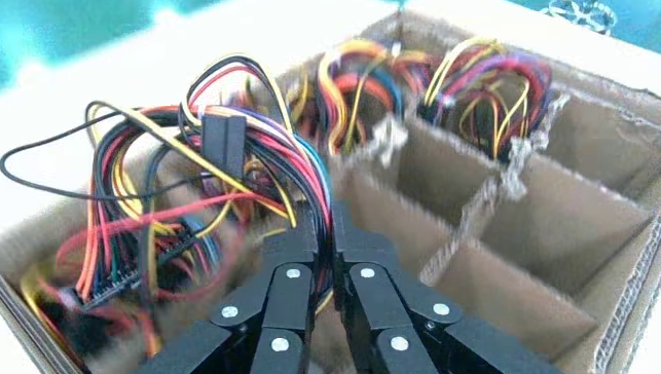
**Between the spot at pixel [79, 235] and the spot at pixel [606, 90], how much farther out is the latter? [centimetres]**
~11.5 cm

**what's the real distance the spot at pixel [606, 90] to the spot at pixel [79, 235]
[centimetres]**
~37.3 cm

**Of the spot at pixel [310, 222] and the spot at pixel [534, 189], which one is farther from the camera?**
The spot at pixel [534, 189]

